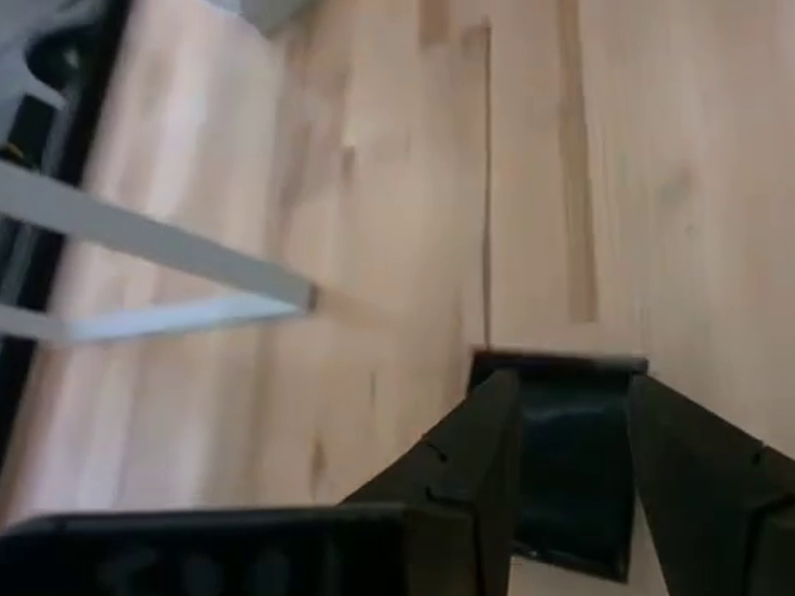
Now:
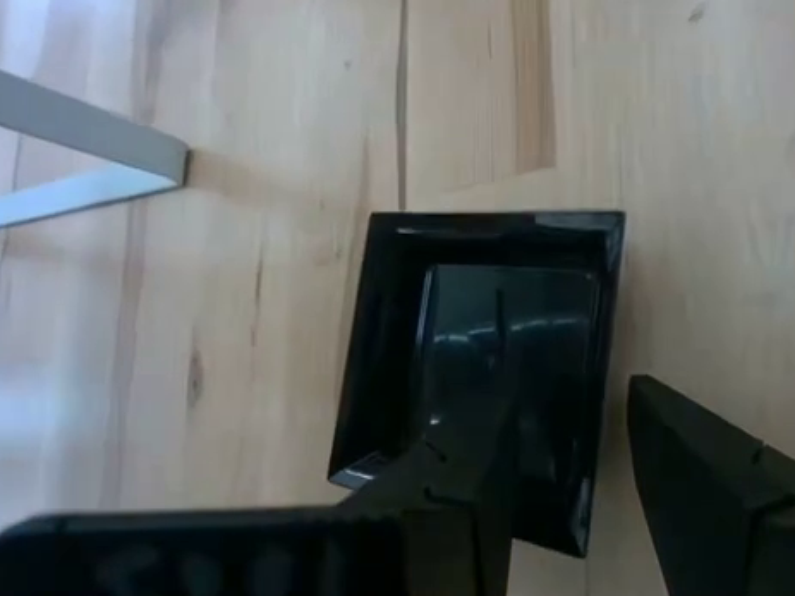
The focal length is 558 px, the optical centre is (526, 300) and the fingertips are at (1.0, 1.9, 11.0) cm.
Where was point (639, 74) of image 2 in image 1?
[655, 264]
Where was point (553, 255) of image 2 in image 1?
[598, 384]
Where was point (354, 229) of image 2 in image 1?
[448, 355]
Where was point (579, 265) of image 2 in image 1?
[616, 391]
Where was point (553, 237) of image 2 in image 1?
[598, 372]
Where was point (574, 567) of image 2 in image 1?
out of view
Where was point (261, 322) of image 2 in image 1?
[374, 420]
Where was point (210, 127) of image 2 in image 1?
[332, 270]
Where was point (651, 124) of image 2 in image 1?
[663, 298]
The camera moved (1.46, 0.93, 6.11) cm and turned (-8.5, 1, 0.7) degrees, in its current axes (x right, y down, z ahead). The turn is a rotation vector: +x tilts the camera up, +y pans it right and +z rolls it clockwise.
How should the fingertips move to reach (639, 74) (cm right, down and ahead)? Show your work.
Match in image 1: (655, 264)
Lens distortion: small
With the camera's turn undone = (655, 264) rotated by (8.5, -1, -0.7) degrees = (646, 178)
Shift in y = 178 - 74 = 104 px
Pixels from centre = 178 - 300 = -122 px
Depth = (focal length * move down - pixels from centre * move ahead) / shift = (558 * 0.93 - (-122) * 6.11) / 104 = (518.94 - (-745.42)) / 104 = 1264.36 / 104 = 12.2 cm
Right of the camera = (x - centre x) * depth / focal length = (639 - 526) * 12.2 / 558 = 2.5 cm
Down from the camera = (y - centre y) * depth / focal length = (74 - 300) * 12.2 / 558 = -4.9 cm
From the fingertips = (right, down, depth) - fingertips = (2.5, -4.9, 12.2) - (1.0, 1.9, 11.0) = (1.5, -6.8, 1.2) cm
Is that point where the fingertips would close? no
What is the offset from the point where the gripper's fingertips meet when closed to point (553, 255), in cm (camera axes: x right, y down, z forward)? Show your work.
Match in image 1: (598, 384)
Lens distortion: small
With the camera's turn undone = (598, 384) rotated by (8.5, -1, -0.7) degrees = (588, 300)
Shift in y = 300 - 255 = 45 px
Pixels from centre = 300 - 300 = 0 px
Depth = (focal length * move down - pixels from centre * move ahead) / shift = (558 * 0.93 - 0 * 6.11) / 45 = (518.94 - 0) / 45 = 518.94 / 45 = 11.5 cm
Right of the camera = (x - centre x) * depth / focal length = (553 - 526) * 11.5 / 558 = 0.6 cm
Down from the camera = (y - centre y) * depth / focal length = (255 - 300) * 11.5 / 558 = -0.9 cm
From the fingertips = (right, down, depth) - fingertips = (0.6, -0.9, 11.5) - (1.0, 1.9, 11.0) = (-0.4, -2.8, 0.5) cm
Is that point where the fingertips would close? no
